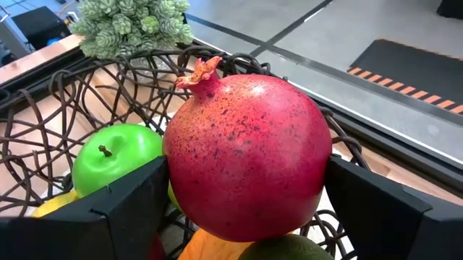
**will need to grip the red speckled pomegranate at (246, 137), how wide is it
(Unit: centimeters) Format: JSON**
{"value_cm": 6.8}

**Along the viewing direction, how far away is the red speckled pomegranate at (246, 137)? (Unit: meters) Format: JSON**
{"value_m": 0.084}

